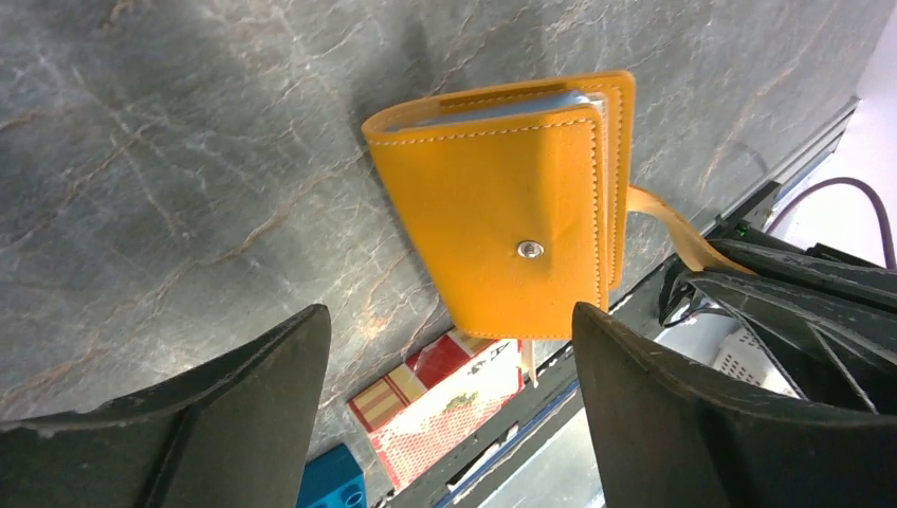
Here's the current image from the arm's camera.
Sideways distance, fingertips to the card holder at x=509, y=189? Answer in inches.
0.7 inches right
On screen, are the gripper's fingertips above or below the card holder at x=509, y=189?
below
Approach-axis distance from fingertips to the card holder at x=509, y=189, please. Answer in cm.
2.3 centimetres
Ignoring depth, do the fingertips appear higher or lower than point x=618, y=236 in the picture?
lower
